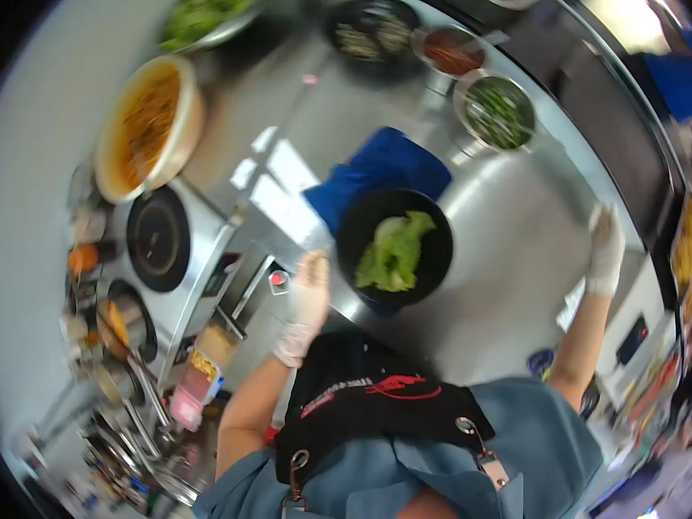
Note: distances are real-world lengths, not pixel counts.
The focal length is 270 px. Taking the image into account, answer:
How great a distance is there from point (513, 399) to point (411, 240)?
0.934 ft

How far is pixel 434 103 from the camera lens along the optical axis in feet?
1.517

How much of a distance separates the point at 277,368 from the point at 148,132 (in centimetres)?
63.4

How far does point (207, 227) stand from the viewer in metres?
0.527

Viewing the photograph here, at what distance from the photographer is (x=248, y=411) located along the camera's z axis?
1.064 ft

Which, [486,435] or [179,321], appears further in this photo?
[179,321]

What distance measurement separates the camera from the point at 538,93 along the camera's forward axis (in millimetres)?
332

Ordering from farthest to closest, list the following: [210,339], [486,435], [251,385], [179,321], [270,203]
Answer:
[210,339] → [179,321] → [270,203] → [251,385] → [486,435]

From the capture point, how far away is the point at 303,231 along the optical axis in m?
0.507

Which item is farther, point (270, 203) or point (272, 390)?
point (270, 203)

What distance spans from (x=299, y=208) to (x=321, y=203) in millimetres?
44

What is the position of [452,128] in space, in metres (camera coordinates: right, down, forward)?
(0.220, -0.281, 0.482)

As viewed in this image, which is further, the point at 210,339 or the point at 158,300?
the point at 210,339

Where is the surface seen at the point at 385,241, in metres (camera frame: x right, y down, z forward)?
(0.065, -0.030, 0.431)

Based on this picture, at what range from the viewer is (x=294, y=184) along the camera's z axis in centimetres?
49.0

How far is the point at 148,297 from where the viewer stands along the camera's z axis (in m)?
0.587

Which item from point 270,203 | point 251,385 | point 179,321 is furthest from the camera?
point 179,321

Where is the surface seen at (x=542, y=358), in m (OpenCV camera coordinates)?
(0.476, 0.237, 0.483)

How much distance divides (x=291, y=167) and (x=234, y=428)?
1.514 ft

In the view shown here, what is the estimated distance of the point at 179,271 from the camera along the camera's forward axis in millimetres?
554

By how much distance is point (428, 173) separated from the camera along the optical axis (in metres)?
0.462

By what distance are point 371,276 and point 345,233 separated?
0.095 m

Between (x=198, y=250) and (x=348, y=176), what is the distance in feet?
1.215
